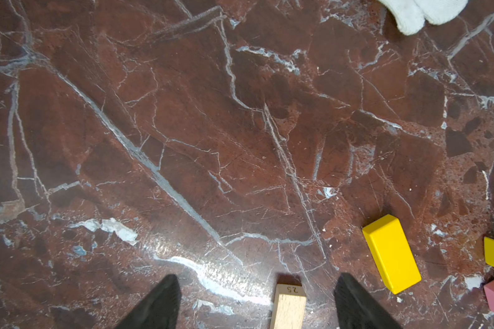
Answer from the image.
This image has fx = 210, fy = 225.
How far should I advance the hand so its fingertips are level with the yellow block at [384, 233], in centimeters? Approximately 7.5 cm.
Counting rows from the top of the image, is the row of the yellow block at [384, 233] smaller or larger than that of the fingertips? The row number is smaller for the yellow block at [384, 233].
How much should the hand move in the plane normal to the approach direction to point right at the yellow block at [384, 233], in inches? The alignment correction needed for the yellow block at [384, 233] in the gripper's own frame is 4.3 in to the right and 1.7 in down.
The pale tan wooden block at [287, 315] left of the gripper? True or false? false
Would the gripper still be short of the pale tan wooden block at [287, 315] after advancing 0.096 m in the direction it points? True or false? false
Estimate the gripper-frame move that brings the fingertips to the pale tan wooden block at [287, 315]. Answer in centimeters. It's 2.5 cm to the right, 10.1 cm down and 4.4 cm forward.
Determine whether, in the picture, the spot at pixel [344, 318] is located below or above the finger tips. The spot at pixel [344, 318] appears below the finger tips in the picture.
